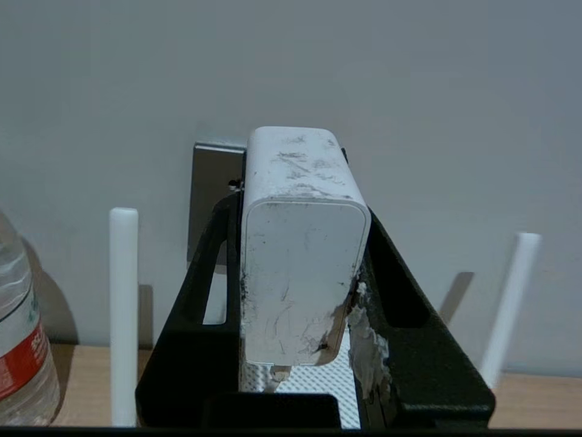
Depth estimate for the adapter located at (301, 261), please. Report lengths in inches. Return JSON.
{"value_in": 4}
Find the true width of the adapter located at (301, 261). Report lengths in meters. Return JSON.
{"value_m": 0.03}
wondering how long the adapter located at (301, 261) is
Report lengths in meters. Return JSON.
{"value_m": 0.07}
